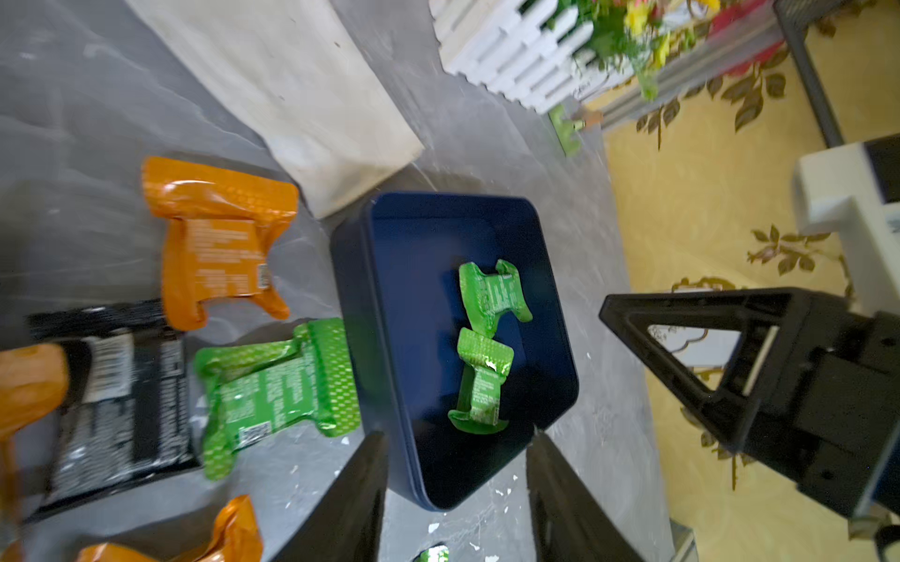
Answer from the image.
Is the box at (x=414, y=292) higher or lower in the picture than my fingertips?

higher

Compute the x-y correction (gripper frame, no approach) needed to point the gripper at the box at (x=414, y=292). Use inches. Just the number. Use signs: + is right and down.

(-1.2, 1.7)

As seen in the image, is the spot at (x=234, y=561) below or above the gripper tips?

below

